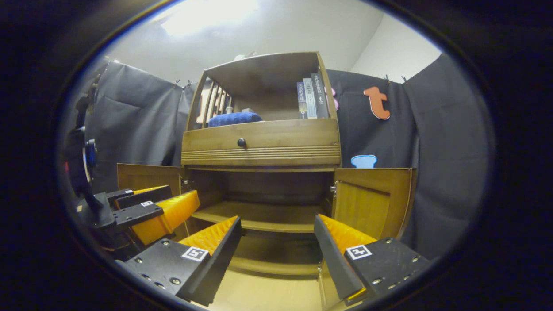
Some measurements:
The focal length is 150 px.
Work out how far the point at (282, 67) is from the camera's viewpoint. About 57.3 cm
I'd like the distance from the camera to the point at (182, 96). About 90.0 cm
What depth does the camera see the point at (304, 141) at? About 37.5 cm
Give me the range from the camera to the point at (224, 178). About 75.0 cm
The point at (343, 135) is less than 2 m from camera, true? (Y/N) Y
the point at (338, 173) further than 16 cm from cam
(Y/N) Y
